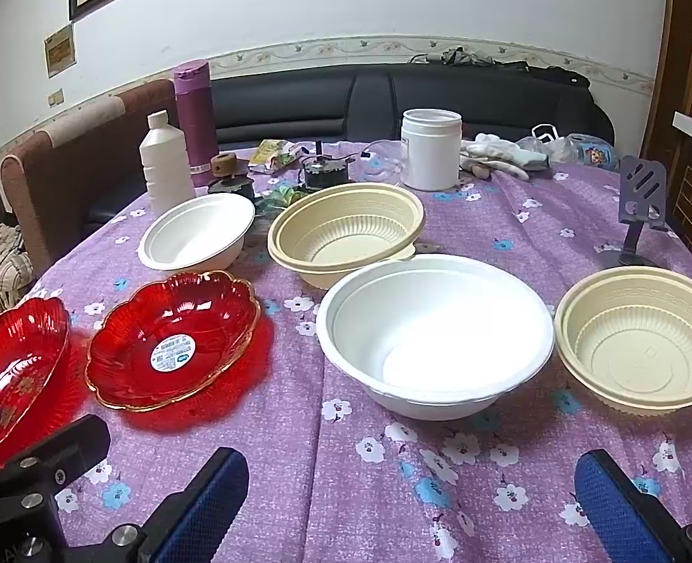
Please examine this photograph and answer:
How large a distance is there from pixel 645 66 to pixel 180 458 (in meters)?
2.079

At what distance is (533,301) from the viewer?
0.809 ft

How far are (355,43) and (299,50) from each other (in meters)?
0.253

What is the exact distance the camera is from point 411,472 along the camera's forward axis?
18.6 centimetres

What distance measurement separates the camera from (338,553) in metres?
0.173

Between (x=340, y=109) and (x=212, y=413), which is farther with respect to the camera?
(x=340, y=109)

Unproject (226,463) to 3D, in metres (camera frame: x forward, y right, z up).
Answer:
(0.096, -0.034, -0.048)

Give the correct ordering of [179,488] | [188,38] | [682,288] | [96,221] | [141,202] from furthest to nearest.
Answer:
[188,38], [96,221], [141,202], [682,288], [179,488]

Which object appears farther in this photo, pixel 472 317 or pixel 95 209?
pixel 95 209

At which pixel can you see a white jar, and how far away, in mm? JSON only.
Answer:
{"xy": [429, 149], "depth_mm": 503}

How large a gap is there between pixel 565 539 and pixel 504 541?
37 millimetres

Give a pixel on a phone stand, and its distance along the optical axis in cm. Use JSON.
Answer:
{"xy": [643, 212], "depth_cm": 32.9}

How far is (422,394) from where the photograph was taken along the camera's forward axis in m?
0.188

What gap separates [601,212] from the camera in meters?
0.462

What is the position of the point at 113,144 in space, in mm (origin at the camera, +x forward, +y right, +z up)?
(1393, -1006, 607)

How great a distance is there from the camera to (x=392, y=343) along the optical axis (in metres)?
0.292

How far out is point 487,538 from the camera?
168mm

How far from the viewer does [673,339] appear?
0.238 meters

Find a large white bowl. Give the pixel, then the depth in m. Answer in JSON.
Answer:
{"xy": [435, 335], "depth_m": 0.289}

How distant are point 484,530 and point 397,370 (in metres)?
0.129
